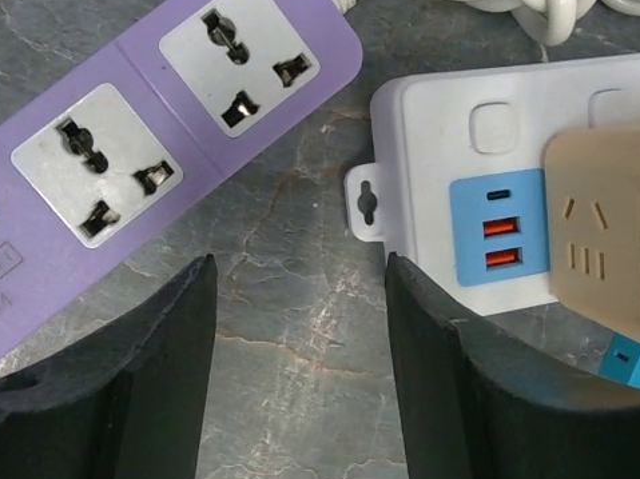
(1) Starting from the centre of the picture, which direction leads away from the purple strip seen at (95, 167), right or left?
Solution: right
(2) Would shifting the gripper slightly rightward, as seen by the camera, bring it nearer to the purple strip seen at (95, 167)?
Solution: no
